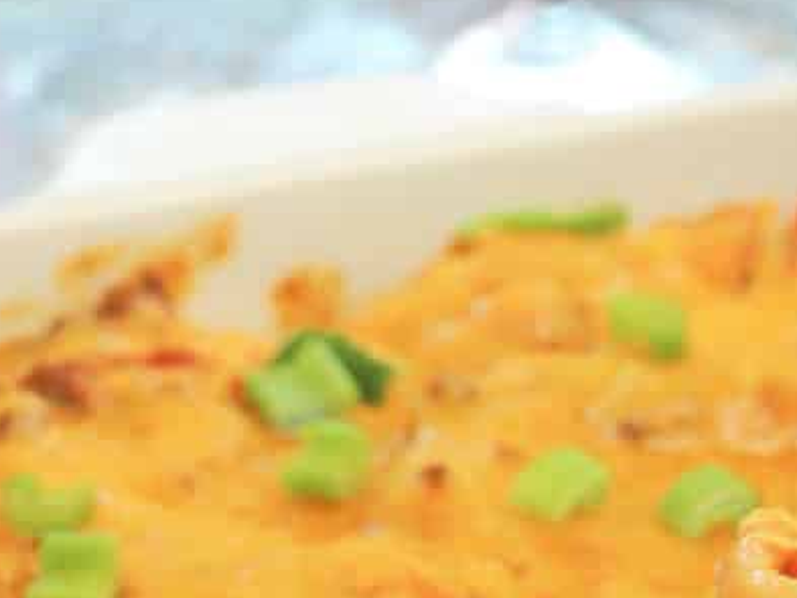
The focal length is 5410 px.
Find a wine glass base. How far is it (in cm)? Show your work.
Pixel: (583, 59)
Endpoints: (437, 59), (757, 63)
Apparent size = √((757 − 437)² + (63 − 59)²) = 320 px
Actual size ≈ 4.3 cm
Distance from the camera = focal length × actual size ÷ apparent size = 5410 × 4.3 ÷ 320 = 72.7 cm
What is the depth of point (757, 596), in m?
0.46
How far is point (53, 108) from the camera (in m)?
0.70
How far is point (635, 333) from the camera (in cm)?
57.7
